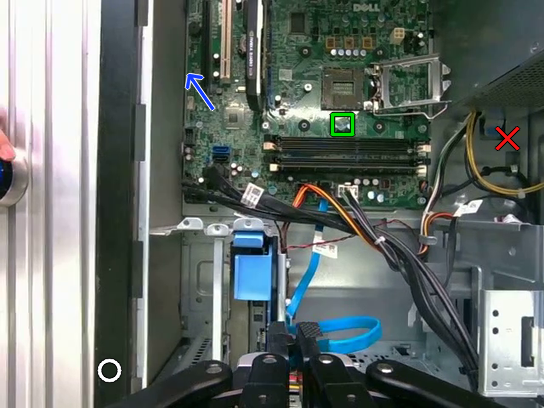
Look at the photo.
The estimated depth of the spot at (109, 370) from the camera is 0.181m.
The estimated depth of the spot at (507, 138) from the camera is 0.344m.
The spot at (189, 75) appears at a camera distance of 0.338m.
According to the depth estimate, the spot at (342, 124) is 0.332m from the camera.
